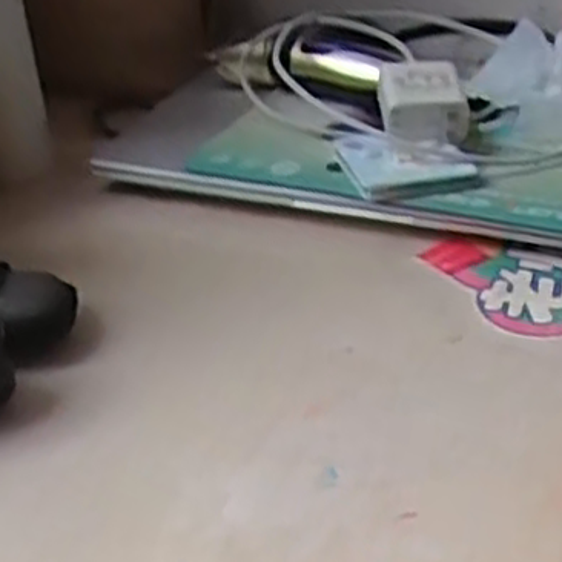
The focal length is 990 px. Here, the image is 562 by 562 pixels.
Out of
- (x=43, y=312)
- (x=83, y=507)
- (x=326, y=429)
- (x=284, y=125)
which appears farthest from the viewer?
(x=284, y=125)

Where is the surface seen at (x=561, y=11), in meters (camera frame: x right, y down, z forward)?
(0.215, -0.206, 0.763)

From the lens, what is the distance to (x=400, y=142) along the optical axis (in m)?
0.577

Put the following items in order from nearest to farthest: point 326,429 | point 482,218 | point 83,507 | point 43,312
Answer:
point 83,507
point 326,429
point 43,312
point 482,218

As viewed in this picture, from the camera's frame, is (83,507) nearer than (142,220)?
Yes

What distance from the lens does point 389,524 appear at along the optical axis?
0.385 m

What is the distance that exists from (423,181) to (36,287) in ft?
0.708

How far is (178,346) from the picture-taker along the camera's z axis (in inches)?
19.09

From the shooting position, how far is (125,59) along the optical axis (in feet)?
2.281

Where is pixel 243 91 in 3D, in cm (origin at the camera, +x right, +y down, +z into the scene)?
(-2.3, -12.2, 66.4)

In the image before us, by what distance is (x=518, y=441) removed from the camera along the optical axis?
42.4cm

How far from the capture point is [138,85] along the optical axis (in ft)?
2.320

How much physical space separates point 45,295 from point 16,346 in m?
0.035

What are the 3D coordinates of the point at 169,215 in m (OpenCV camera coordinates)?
(-0.063, -0.036, 0.584)

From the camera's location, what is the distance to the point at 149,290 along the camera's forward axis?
1.728 feet

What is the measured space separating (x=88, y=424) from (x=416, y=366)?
15.4cm

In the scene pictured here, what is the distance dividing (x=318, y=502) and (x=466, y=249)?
0.209 meters

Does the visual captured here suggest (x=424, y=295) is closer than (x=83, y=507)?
No

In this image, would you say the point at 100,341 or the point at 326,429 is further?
the point at 100,341

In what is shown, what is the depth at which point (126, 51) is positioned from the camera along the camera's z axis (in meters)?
0.692

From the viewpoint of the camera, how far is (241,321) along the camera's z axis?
0.505 metres

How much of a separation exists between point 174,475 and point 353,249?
0.645 ft

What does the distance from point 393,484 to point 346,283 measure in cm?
15.8
